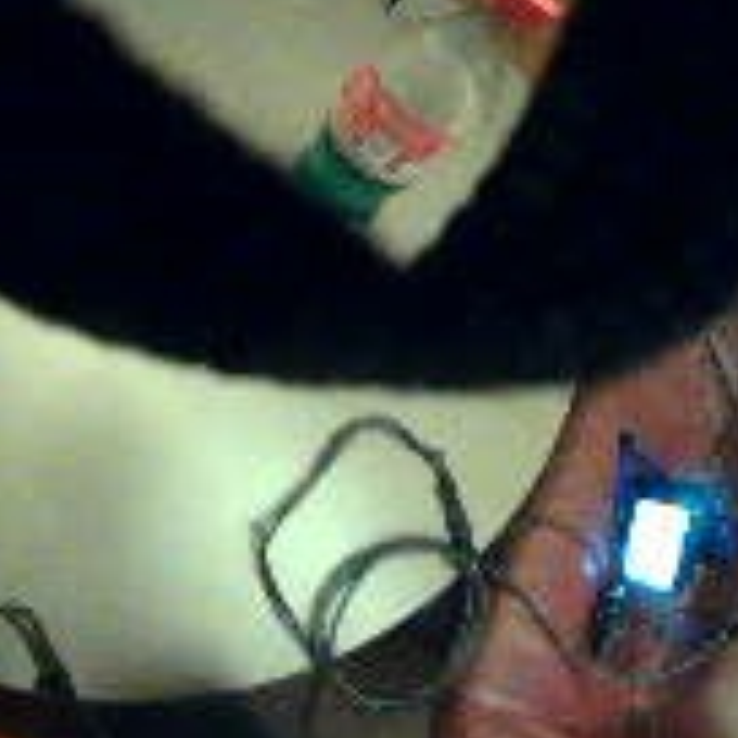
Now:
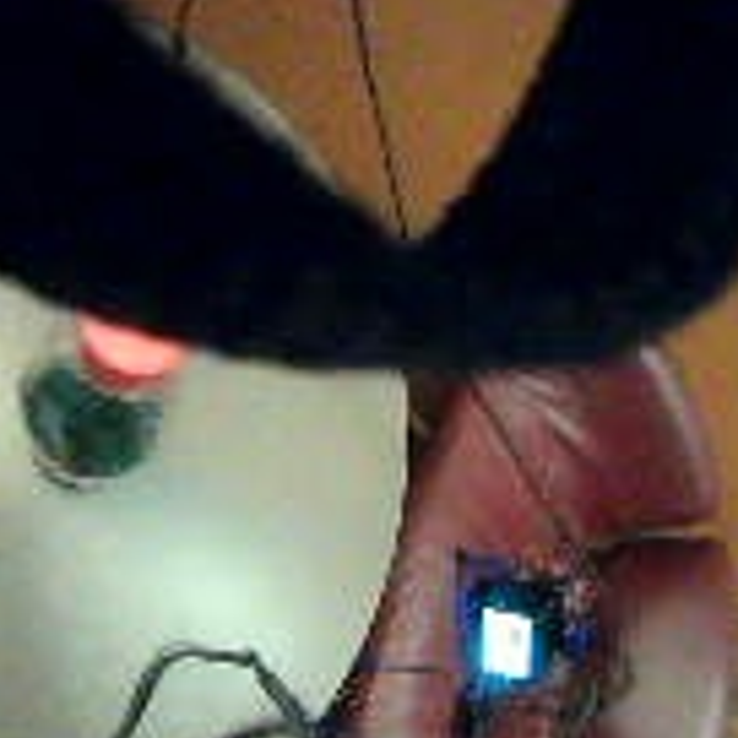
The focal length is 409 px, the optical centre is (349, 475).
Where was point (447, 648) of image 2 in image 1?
[601, 528]
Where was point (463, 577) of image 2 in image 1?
[625, 463]
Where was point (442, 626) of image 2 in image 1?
[600, 504]
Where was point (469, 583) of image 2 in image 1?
[629, 471]
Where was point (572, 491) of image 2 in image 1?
[720, 427]
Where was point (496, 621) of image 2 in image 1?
[651, 514]
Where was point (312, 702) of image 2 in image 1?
[475, 532]
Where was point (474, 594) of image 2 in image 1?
[632, 484]
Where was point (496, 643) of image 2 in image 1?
[645, 539]
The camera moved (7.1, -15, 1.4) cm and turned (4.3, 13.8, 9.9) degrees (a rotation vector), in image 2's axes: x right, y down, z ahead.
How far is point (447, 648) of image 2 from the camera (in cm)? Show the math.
Match in image 1: (601, 528)
Lens distortion: too large to triangulate
Depth ≈ 45.1 cm
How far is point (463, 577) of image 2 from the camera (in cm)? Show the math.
Match in image 1: (625, 463)
Lens distortion: too large to triangulate
Depth ≈ 48.0 cm
